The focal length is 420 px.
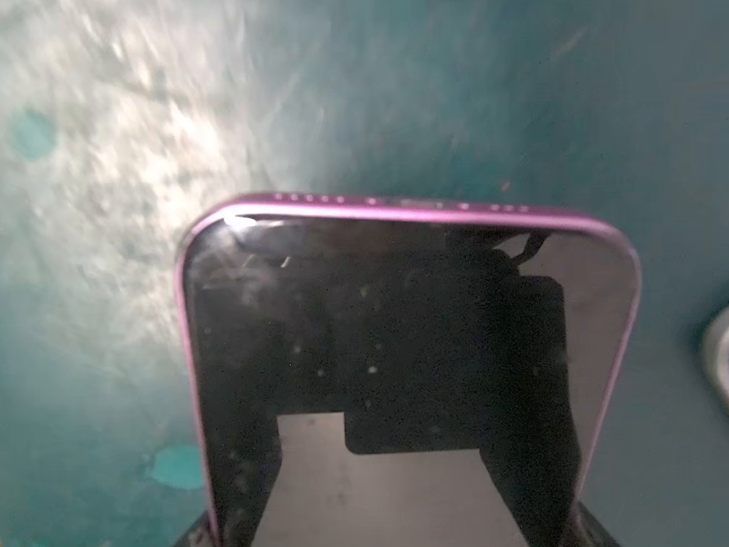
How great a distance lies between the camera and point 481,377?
7.5 cm

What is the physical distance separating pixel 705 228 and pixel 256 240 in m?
0.13

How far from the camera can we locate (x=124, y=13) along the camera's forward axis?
0.340 feet

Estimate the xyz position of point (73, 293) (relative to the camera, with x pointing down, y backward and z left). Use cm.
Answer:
(0.5, -11.4, 7.6)

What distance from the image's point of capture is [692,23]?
109mm

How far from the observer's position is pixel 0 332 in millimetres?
115

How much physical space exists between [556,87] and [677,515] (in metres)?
0.13

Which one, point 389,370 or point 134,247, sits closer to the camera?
point 389,370

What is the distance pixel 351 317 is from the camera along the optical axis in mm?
71

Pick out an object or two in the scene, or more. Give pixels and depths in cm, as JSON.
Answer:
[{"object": "purple-edged phone", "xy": [410, 325], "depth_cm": 7.2}]

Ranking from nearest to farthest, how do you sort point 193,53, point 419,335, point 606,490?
point 419,335 → point 193,53 → point 606,490

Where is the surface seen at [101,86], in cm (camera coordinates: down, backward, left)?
(-4.2, -10.6, 6.3)

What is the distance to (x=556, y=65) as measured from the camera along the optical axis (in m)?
0.11

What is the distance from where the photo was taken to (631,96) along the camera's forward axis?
111 millimetres

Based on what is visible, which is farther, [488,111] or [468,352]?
[488,111]

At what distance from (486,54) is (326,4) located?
4.1 cm

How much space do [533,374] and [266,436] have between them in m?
0.05

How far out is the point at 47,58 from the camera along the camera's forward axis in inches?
4.12
